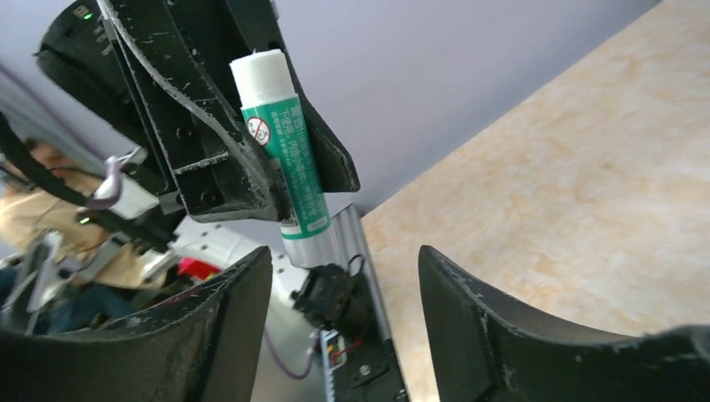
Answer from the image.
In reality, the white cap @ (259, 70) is 1.7 centimeters wide.
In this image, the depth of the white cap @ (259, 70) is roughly 11.2 centimeters.
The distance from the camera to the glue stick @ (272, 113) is 11.4 centimeters.
